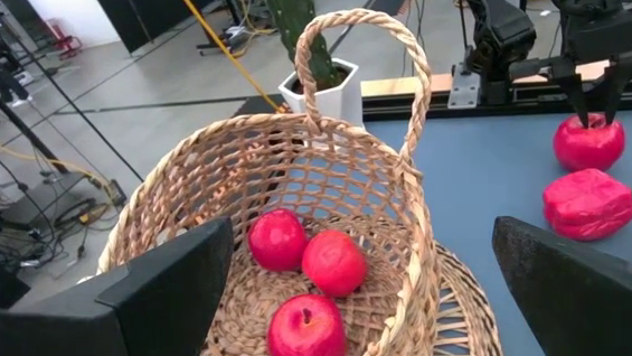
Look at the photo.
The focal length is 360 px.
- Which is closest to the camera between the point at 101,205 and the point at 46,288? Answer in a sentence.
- It looks like the point at 46,288 is nearer.
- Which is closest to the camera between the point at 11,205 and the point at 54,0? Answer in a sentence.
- It looks like the point at 11,205 is nearer.
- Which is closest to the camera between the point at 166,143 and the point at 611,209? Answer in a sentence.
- It looks like the point at 611,209 is nearer.
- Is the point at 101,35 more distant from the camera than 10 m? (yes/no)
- no
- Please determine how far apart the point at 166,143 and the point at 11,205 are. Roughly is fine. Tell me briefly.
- Best guess: 1.1 m.
